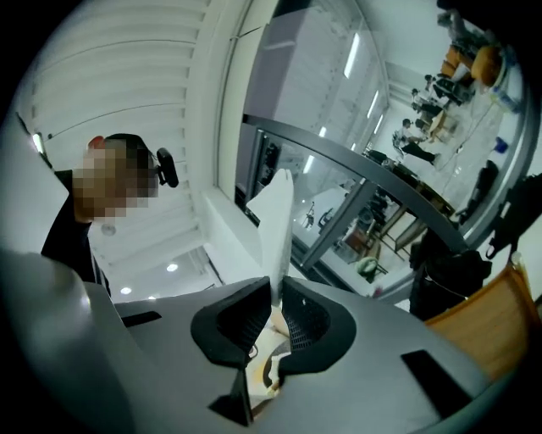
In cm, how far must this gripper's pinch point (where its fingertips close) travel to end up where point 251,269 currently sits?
115.2

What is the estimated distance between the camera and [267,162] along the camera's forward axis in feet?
3.199

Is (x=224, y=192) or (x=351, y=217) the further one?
(x=224, y=192)

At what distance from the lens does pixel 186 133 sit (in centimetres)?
118.9

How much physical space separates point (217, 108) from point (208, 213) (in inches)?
49.56

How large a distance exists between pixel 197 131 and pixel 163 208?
4.078 feet

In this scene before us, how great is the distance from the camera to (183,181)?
1.577 metres

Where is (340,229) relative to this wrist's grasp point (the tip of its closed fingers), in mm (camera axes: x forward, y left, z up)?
(593, -392, -29)

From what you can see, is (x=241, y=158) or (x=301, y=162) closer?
(x=301, y=162)

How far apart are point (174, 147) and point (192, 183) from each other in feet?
1.752

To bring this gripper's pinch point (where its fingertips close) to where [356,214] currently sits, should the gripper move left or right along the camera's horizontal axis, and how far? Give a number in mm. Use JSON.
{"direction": "right", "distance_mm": 437}

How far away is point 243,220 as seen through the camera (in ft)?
4.309

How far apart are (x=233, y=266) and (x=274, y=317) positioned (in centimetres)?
81.8

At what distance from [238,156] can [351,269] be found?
160.6 cm

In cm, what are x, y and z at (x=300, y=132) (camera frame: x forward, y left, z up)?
(64.1, -14.0, 46.7)

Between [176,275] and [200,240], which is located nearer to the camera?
[200,240]

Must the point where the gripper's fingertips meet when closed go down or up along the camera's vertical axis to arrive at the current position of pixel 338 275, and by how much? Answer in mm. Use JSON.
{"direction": "down", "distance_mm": 501}

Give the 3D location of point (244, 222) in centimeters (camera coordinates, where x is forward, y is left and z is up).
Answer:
(129.9, 32.2, -7.5)

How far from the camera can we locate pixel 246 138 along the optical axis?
995mm

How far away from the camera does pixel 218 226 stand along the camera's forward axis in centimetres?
145.0

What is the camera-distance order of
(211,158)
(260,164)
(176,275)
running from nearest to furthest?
(260,164), (211,158), (176,275)

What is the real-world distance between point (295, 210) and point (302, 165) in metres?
0.340

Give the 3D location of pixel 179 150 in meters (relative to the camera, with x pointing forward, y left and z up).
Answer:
(1.286, 1.217, 0.821)

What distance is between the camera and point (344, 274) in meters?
1.057

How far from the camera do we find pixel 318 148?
1.993ft

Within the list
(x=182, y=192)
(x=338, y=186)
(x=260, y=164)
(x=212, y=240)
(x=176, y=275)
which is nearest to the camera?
(x=338, y=186)

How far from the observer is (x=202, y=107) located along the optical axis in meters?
0.940
